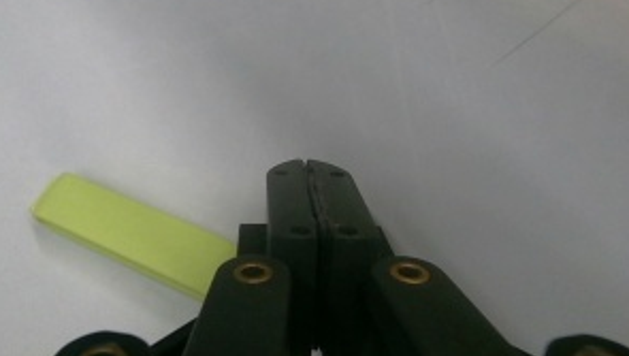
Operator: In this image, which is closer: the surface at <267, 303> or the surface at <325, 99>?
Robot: surface at <267, 303>
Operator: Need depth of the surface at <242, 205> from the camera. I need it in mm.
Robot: 117
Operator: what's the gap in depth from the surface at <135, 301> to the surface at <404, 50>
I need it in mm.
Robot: 43
